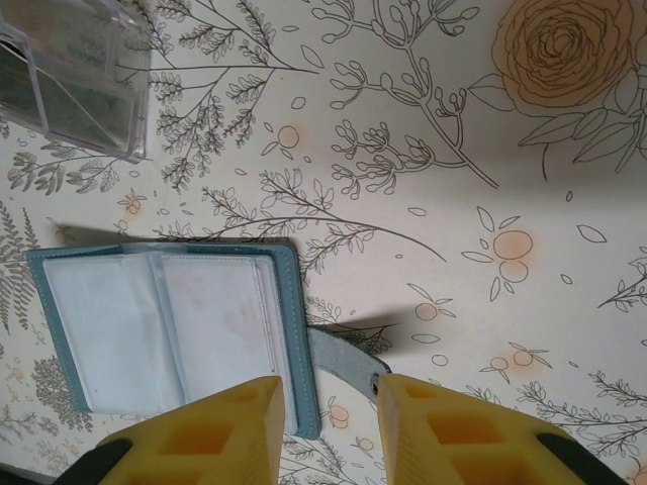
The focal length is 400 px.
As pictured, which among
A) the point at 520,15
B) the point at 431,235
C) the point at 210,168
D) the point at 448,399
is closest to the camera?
the point at 448,399

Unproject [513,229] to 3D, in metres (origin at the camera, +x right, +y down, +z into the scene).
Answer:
(0.066, -0.004, 0.139)

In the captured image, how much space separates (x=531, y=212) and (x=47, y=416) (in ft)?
1.174

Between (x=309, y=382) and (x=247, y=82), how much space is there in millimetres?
136

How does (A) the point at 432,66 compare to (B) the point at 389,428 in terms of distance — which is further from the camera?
(A) the point at 432,66

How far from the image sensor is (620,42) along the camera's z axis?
0.113 m

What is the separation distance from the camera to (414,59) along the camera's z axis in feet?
0.437

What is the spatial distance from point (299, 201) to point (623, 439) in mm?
154

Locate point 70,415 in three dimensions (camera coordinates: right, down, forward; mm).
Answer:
(-188, 128, 286)

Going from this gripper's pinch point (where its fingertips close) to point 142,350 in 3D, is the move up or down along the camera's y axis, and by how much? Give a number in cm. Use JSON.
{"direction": "down", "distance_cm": 2.3}

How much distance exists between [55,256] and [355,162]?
0.557 feet

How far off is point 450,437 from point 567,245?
93mm

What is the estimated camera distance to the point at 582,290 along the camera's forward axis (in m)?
0.137

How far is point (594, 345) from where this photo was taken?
141mm

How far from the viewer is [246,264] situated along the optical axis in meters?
0.174

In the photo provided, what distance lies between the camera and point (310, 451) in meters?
0.209

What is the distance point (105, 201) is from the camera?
0.206m

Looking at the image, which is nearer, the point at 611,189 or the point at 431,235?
the point at 611,189

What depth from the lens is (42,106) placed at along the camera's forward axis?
0.463 ft

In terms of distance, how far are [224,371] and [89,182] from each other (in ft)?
0.398

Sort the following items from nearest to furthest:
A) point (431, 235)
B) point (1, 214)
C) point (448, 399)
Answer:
point (448, 399) < point (431, 235) < point (1, 214)

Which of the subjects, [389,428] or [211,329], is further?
[211,329]

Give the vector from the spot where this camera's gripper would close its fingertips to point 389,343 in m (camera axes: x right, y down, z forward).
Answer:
(0.026, 0.008, 0.078)

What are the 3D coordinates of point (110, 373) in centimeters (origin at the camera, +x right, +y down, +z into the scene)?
(-12.2, 7.4, 22.1)

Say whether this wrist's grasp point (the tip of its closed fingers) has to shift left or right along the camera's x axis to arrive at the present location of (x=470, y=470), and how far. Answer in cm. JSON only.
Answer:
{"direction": "right", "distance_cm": 2.0}

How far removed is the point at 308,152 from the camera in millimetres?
157

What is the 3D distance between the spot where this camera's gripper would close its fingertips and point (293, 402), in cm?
11.0
